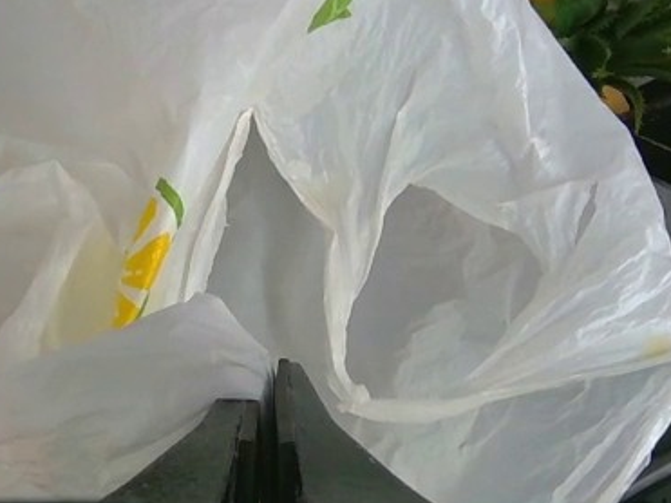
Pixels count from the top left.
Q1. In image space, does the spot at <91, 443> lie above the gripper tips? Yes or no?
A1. No

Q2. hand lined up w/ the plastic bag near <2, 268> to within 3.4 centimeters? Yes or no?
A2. No

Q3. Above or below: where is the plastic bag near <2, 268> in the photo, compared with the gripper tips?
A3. Above

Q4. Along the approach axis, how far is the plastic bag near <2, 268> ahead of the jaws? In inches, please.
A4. 2.2

